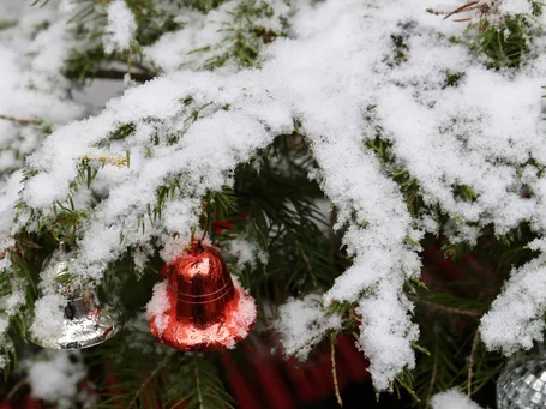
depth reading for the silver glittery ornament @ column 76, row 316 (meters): 0.42
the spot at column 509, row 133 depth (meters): 0.40
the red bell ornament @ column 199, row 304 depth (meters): 0.42
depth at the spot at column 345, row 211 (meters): 0.39
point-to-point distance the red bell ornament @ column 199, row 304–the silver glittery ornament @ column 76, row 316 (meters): 0.06
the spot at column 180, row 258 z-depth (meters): 0.41
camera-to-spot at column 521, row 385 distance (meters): 0.44
